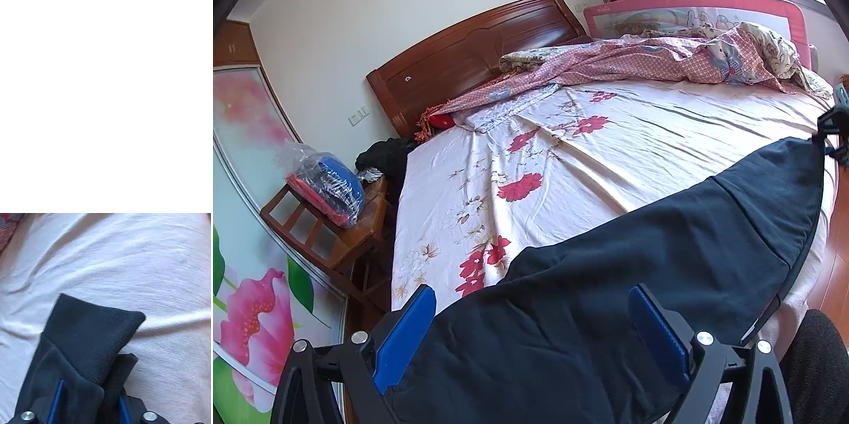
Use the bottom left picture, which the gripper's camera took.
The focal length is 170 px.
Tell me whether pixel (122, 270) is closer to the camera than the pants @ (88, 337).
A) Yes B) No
B
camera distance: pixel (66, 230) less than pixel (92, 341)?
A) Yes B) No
B
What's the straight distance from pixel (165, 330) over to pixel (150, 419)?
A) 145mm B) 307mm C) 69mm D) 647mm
C
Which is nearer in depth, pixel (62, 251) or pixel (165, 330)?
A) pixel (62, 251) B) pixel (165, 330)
B
